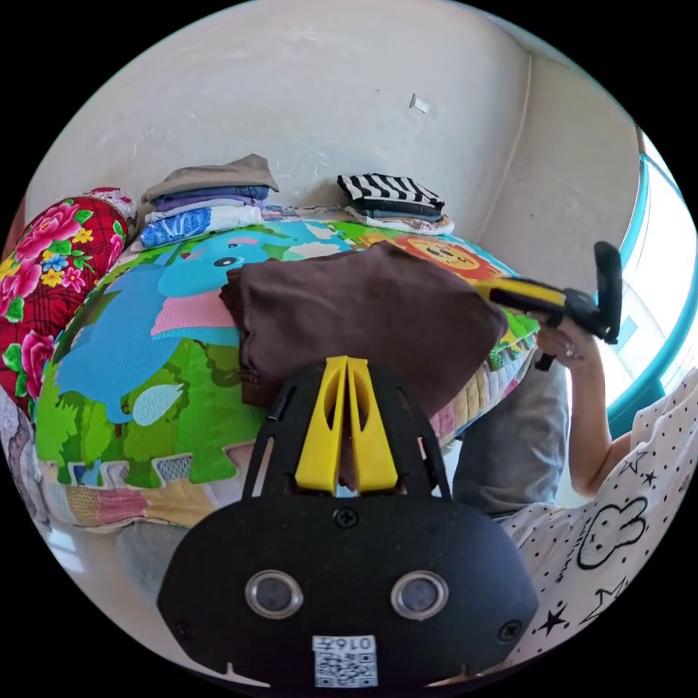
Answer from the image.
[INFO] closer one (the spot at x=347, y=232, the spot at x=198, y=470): The spot at x=198, y=470
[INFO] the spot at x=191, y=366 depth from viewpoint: 217 mm
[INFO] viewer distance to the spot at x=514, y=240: 1438 mm
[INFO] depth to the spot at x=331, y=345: 247 mm
